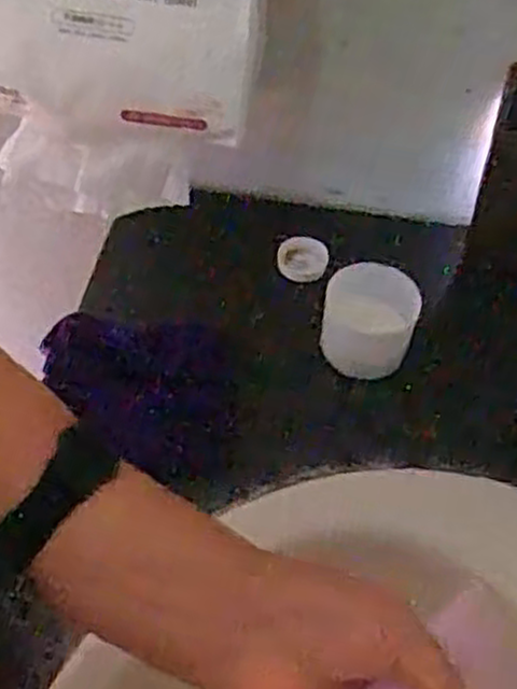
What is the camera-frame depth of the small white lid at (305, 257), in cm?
66.4
